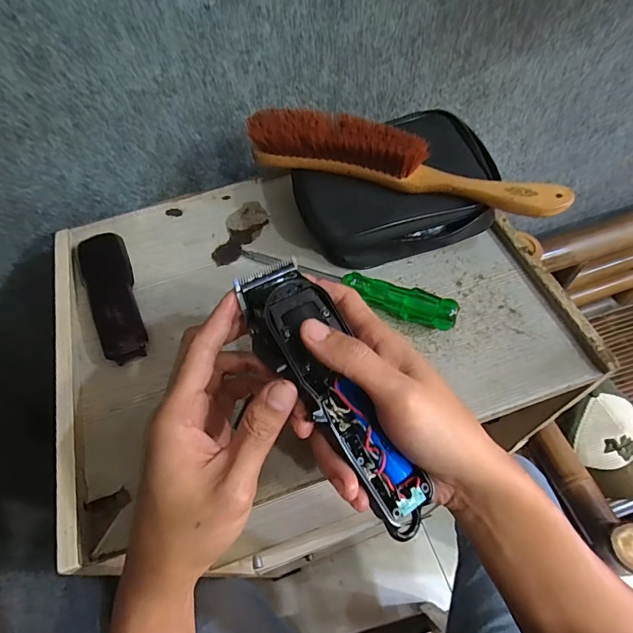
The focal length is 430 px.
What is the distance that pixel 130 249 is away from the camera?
40.4 cm

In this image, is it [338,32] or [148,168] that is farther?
[148,168]

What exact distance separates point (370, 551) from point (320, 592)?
0.488ft

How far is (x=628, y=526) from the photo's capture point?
0.631 m

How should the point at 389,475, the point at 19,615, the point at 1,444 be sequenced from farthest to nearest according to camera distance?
the point at 1,444 > the point at 19,615 > the point at 389,475

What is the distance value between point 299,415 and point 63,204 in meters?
0.356

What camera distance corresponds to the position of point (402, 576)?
98.9 cm

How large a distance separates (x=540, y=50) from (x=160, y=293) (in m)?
0.488

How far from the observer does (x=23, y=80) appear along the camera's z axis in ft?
1.118

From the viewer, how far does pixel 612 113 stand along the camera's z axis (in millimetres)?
594

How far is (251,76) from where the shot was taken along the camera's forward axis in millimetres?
398

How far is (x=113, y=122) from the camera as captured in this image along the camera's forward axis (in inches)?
15.31

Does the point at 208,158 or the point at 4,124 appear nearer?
the point at 4,124

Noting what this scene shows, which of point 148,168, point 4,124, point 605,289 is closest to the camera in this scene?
point 4,124

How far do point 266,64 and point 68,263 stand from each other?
258 millimetres

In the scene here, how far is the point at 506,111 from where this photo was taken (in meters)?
0.531

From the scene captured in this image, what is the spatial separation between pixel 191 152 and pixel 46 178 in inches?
5.46

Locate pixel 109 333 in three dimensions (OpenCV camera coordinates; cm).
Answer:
(-16.4, 1.3, 34.0)

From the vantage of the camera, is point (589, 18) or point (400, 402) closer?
point (400, 402)

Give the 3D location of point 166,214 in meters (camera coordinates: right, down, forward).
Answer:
(-0.150, -0.102, 0.427)

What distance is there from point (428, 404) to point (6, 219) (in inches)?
17.48

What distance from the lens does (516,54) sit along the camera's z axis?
47.3 cm

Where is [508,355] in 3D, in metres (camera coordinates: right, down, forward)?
(0.147, 0.030, 0.327)
